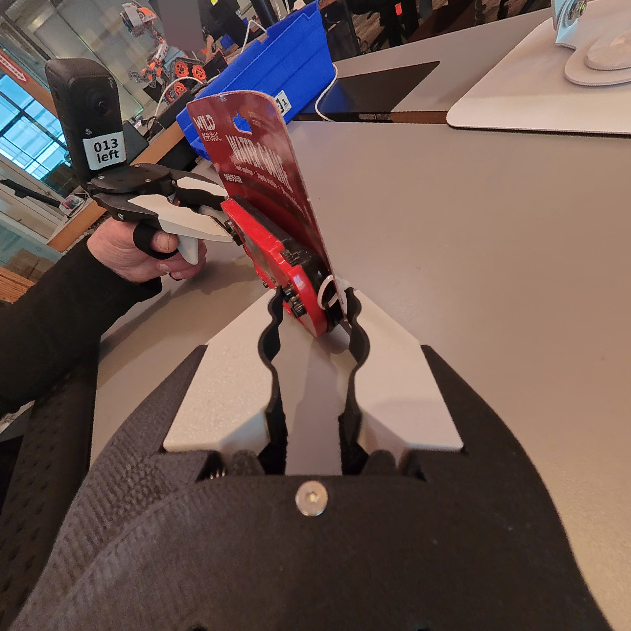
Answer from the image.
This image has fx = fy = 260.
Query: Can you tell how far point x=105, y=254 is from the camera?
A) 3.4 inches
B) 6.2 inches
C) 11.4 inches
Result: C)
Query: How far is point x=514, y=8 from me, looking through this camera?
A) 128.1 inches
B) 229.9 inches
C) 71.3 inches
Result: C)
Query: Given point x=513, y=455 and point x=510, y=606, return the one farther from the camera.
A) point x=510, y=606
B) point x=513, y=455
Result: B)
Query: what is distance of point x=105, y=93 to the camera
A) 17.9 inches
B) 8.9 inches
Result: B)
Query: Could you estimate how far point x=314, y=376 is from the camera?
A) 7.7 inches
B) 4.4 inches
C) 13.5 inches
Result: A)
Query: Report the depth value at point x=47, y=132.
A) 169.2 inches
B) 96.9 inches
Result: A)
